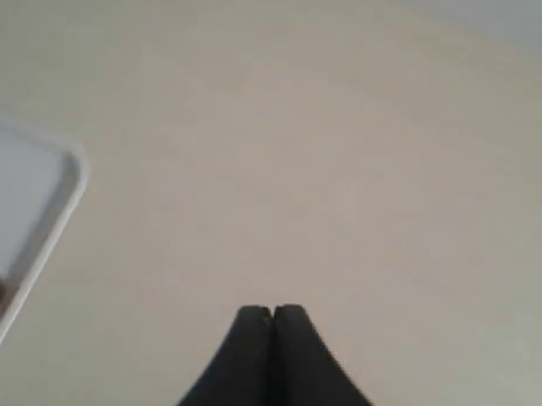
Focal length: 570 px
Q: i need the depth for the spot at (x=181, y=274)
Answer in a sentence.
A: Measured from the camera, the spot at (x=181, y=274) is 16 inches away.
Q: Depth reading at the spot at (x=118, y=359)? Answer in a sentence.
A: The picture puts the spot at (x=118, y=359) at a depth of 15 inches.
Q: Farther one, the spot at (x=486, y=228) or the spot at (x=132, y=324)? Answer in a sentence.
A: Of the spot at (x=486, y=228) and the spot at (x=132, y=324), the more distant from the viewpoint is the spot at (x=486, y=228).
